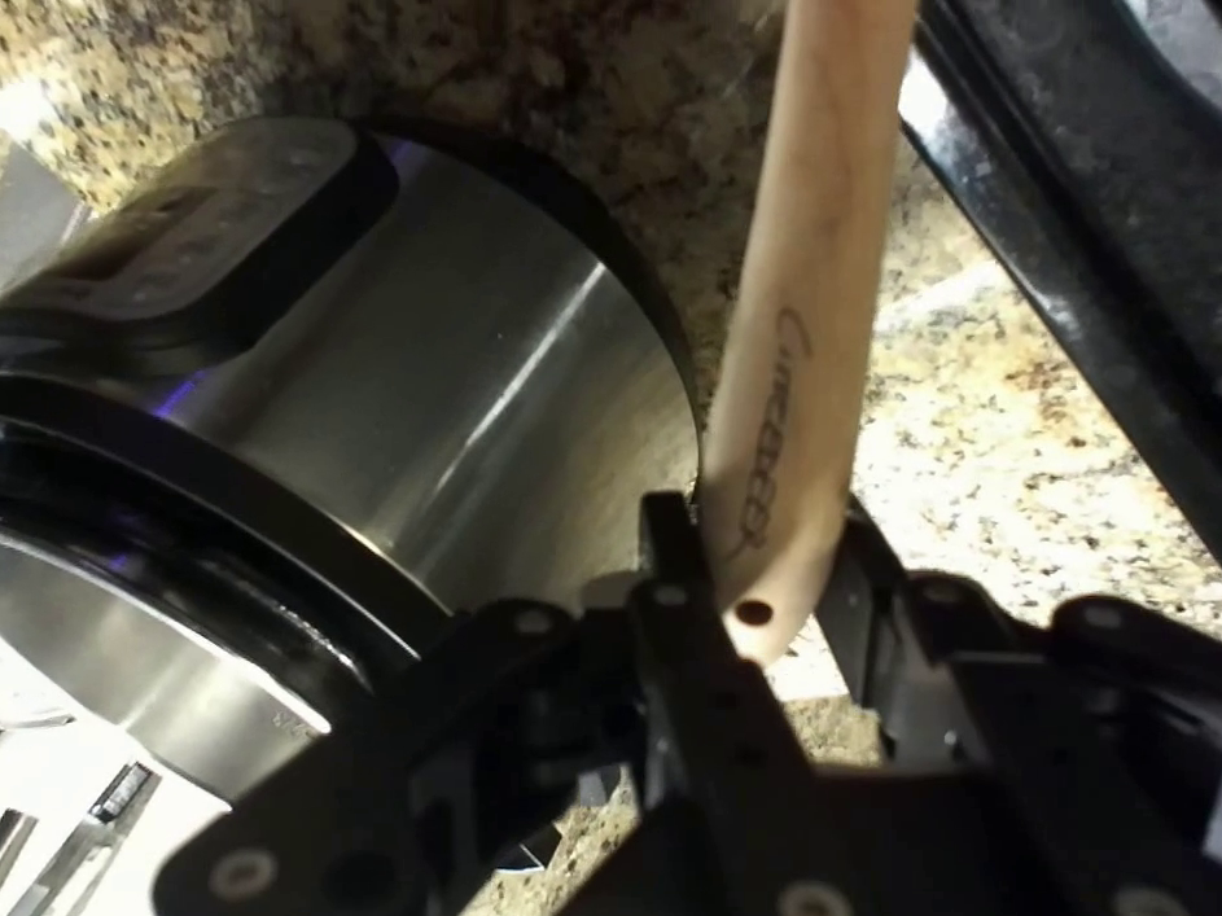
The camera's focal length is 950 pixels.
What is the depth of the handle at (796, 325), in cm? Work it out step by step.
Physical size ≈ 2.2 cm
Edges: (734, 316), (870, 336)
Apparent size = √((870 − 734)² + (336 − 316)²) = 137 px
Depth = focal length × physical size ÷ apparent size = 950 × 2.2 ÷ 137 = 15.3 cm
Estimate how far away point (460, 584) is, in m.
0.258
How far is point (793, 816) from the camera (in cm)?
7.9
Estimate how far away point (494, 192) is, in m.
0.314
